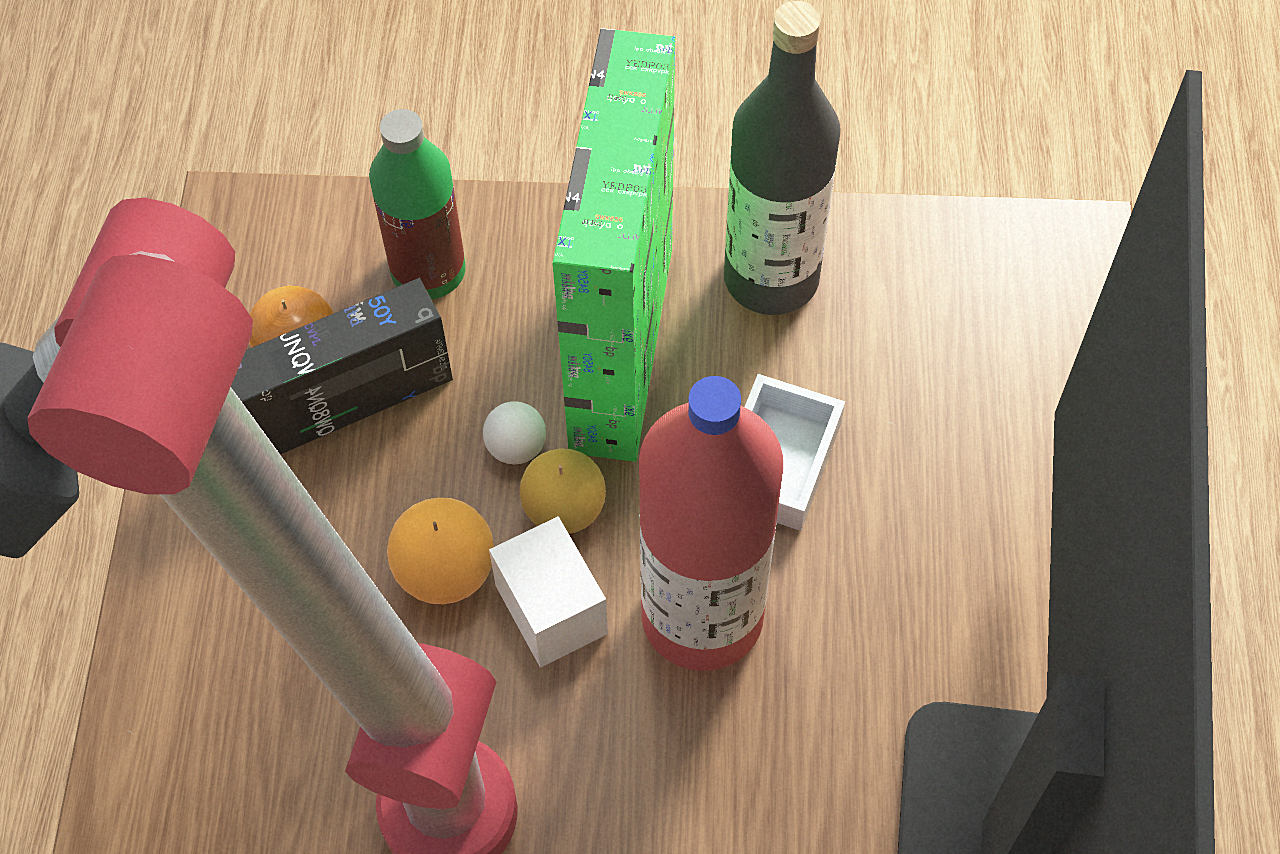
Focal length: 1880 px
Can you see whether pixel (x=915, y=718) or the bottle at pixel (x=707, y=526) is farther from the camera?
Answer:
pixel (x=915, y=718)
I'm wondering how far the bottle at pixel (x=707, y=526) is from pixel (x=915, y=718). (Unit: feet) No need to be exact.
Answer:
1
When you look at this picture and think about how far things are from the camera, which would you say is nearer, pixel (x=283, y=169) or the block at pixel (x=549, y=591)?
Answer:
block at pixel (x=549, y=591)
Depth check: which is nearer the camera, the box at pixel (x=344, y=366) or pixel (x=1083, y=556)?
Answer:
pixel (x=1083, y=556)
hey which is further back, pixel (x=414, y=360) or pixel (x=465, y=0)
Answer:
pixel (x=465, y=0)
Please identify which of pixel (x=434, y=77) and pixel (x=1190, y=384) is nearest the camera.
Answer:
pixel (x=1190, y=384)
